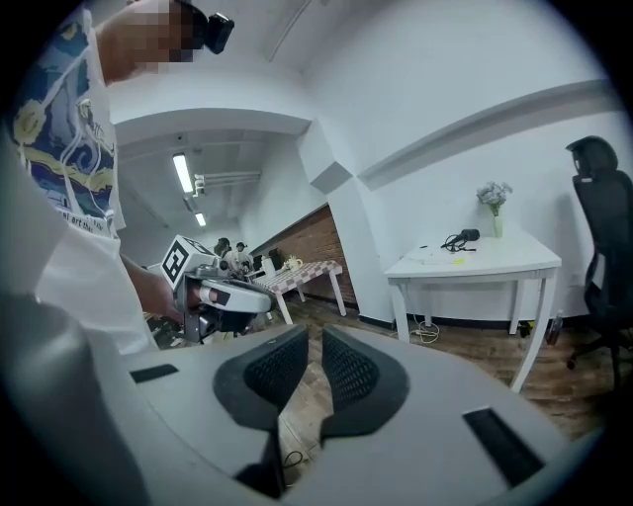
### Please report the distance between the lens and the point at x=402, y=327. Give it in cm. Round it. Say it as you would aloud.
Eighty-three centimetres

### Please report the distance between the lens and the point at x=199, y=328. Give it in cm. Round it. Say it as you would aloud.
Eighteen centimetres

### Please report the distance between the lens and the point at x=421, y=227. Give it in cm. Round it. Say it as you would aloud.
One hundred eight centimetres

